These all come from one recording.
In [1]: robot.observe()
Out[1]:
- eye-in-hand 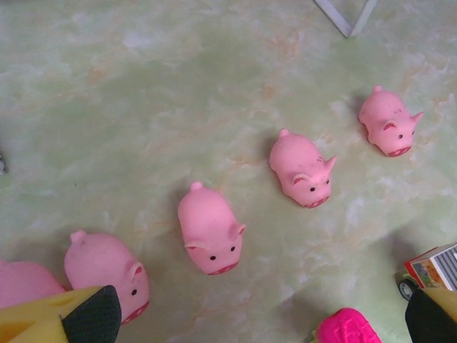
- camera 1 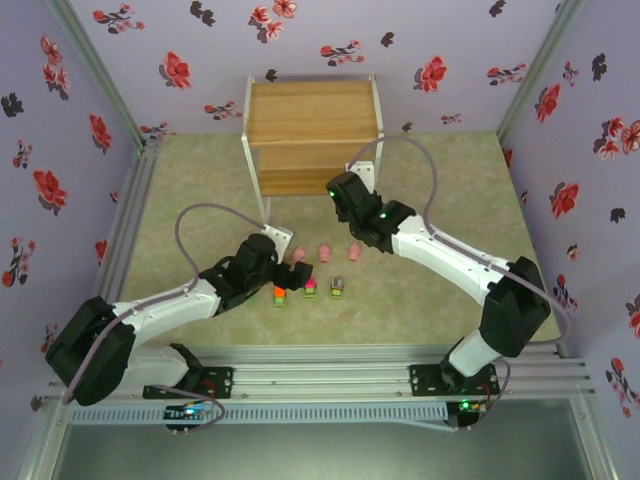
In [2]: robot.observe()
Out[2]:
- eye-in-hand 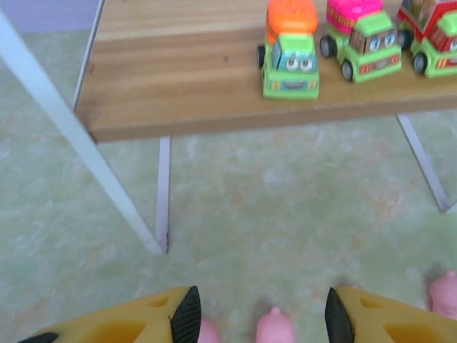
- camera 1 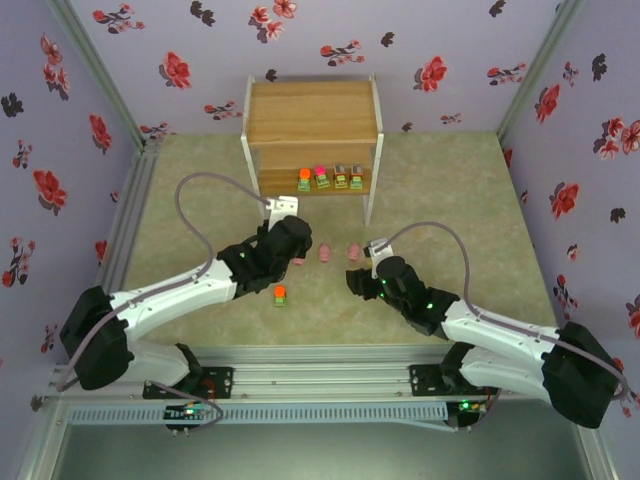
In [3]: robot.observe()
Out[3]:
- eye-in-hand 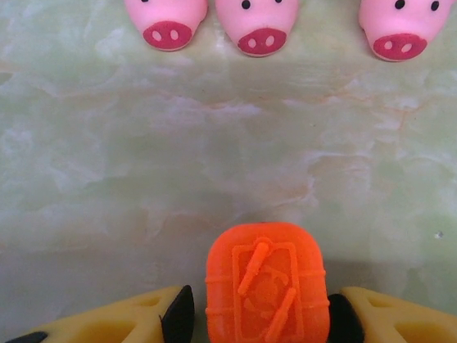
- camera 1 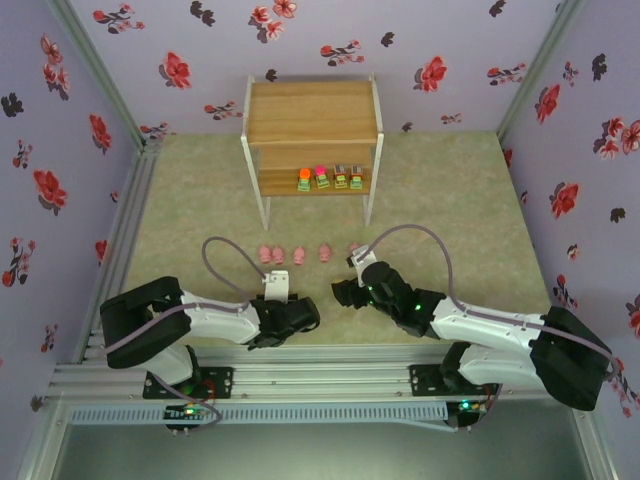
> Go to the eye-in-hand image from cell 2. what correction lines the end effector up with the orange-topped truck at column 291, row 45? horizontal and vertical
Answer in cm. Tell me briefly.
Correction is 1.2cm to the right and 5.4cm up.
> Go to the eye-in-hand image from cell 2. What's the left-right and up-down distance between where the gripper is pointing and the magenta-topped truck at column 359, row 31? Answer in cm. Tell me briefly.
Adjust 4.8cm to the right and 6.0cm up.
